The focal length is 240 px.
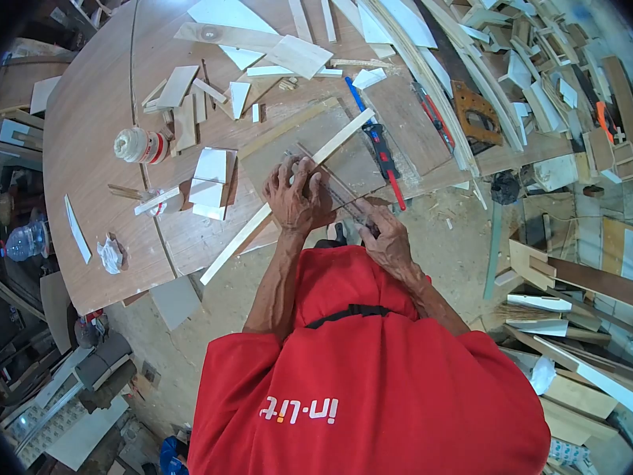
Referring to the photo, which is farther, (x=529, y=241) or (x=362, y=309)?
(x=529, y=241)

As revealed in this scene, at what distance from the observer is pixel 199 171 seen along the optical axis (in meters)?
0.478

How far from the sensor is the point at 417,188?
47.5 centimetres

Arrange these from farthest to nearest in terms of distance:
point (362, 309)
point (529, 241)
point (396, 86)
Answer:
1. point (529, 241)
2. point (396, 86)
3. point (362, 309)

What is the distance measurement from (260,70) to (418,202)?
104.9cm

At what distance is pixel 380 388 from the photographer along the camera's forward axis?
0.186 metres

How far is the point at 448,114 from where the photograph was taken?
410 millimetres

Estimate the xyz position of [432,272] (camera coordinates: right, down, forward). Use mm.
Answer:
(681, 204, 1307)

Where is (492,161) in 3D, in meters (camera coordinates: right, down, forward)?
(0.416, -0.185, 0.446)

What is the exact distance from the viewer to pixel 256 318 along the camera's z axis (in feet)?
1.221

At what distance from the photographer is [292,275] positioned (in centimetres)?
42.2

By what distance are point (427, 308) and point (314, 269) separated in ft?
0.817

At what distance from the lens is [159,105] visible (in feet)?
1.512

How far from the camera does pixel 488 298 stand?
1.302m

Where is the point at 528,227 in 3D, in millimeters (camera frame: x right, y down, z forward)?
(1438, -82, 1193)

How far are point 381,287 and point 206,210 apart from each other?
1.324 ft

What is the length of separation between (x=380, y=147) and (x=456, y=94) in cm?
22.2

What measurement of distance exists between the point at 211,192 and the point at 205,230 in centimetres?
9.9

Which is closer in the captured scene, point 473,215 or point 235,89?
point 235,89

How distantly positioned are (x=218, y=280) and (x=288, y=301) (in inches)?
44.45

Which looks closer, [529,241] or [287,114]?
[287,114]

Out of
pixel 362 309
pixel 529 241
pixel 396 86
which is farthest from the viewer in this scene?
pixel 529 241

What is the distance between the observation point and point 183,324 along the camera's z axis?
145.5 cm
